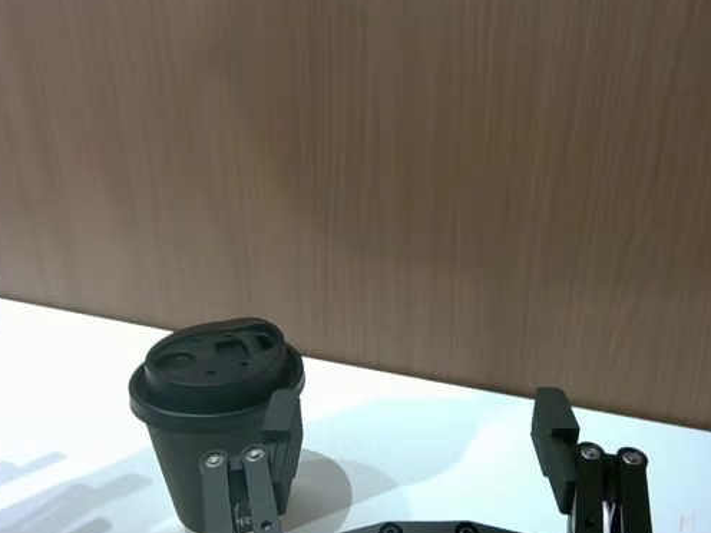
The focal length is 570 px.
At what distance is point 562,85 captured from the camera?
35.7 cm

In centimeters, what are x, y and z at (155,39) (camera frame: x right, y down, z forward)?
(-15.7, -17.9, 45.5)

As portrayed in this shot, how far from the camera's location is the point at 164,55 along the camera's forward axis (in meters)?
0.46

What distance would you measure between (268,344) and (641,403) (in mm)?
288

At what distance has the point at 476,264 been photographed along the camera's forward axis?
0.42 meters

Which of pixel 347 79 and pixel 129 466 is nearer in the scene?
pixel 129 466

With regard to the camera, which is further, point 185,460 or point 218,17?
point 218,17

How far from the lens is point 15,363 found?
50.5 centimetres

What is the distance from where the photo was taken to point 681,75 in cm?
33.0

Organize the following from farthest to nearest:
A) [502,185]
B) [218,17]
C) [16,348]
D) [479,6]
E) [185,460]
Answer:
[16,348] > [218,17] > [502,185] > [479,6] > [185,460]

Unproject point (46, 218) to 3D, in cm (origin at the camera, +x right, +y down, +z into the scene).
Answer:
(-30.5, -4.7, 57.1)

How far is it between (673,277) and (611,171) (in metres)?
0.09

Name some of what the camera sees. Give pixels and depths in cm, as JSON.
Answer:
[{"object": "cup", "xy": [201, 410], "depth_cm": 26.8}]

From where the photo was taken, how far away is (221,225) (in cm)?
49.5

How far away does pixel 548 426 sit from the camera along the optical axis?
0.509 feet

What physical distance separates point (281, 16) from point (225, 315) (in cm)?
26.4

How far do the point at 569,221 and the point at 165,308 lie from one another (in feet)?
1.25

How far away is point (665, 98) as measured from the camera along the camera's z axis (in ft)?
1.11
